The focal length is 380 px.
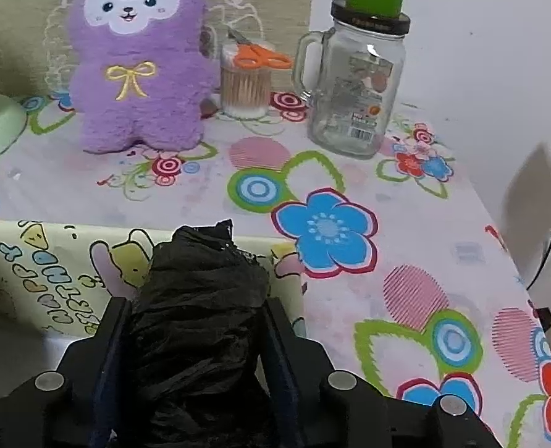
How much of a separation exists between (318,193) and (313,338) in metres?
0.134

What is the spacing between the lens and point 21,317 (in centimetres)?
16.1

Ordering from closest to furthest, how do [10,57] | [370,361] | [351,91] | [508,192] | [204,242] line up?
[204,242] → [370,361] → [351,91] → [10,57] → [508,192]

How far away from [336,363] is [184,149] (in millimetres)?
228

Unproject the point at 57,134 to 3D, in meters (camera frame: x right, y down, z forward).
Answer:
(-0.223, -0.094, 0.341)

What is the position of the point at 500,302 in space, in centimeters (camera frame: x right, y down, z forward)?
(18.1, 6.1, 25.9)

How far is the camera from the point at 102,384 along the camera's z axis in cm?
7.2

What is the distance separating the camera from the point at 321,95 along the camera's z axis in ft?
1.097

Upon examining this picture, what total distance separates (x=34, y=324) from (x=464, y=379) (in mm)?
258

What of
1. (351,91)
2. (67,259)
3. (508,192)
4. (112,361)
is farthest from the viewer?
(508,192)

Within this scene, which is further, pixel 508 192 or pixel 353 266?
pixel 508 192

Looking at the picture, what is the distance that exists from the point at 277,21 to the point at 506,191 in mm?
518

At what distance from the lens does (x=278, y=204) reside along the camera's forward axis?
30.0 cm

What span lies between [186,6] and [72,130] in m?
0.176

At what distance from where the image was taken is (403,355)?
0.722ft

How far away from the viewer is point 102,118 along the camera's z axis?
29.6 cm

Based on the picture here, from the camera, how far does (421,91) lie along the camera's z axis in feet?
1.547

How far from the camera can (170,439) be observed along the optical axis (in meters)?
0.084

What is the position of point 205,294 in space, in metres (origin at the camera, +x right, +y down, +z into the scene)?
(-0.019, 0.019, 0.100)

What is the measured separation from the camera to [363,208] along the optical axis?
310 mm

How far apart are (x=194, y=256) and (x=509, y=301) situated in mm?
269

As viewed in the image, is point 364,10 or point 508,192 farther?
point 508,192
